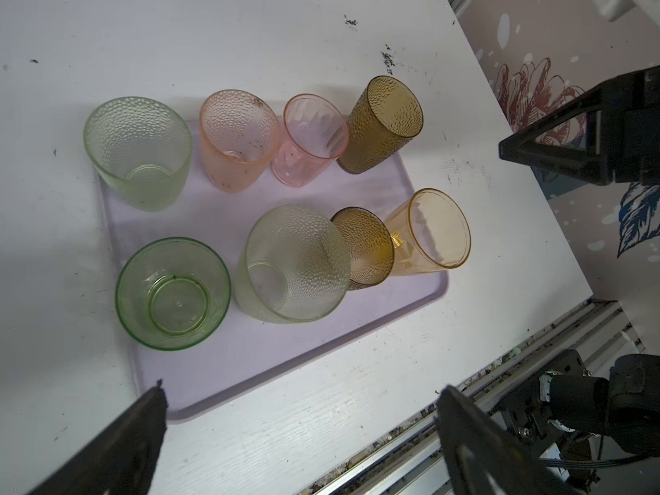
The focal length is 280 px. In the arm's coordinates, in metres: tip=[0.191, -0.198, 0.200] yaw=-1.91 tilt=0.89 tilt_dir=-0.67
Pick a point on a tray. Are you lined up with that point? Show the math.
Tray: pixel (251, 351)
Going straight down, the gripper lands at: (221, 372)
Gap right in the image ≈ 0.026 m
Gap up in the image ≈ 0.017 m
Image right, in the arm's axes = (cos(yaw), sin(yaw)) = (cos(-1.91), sin(-1.91)) = (-0.333, -0.943)
Image up, in the arm's axes = (-sin(yaw), cos(yaw)) = (0.943, -0.333)
Move = gap right · image right + gap up · image up = 0.026 · (-0.333, -0.943) + 0.017 · (0.943, -0.333) = (0.007, -0.030) m
Target = tip + move = (0.191, -0.198) + (0.007, -0.030) = (0.198, -0.228) m
Distance to move = √(0.007² + (-0.030)²) = 0.031 m
Lined up (within 0.02 m)? 0.031 ≥ 0.02, so no
